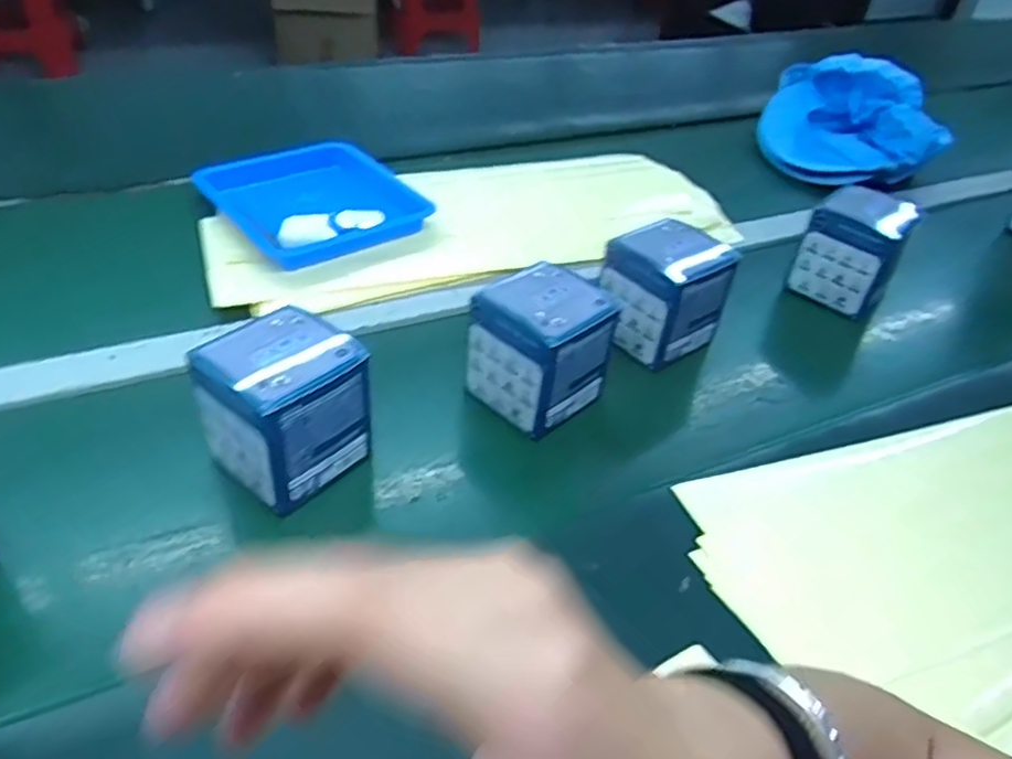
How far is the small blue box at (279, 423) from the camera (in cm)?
48.0
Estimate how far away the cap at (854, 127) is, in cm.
97.3
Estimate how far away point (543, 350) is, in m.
0.517
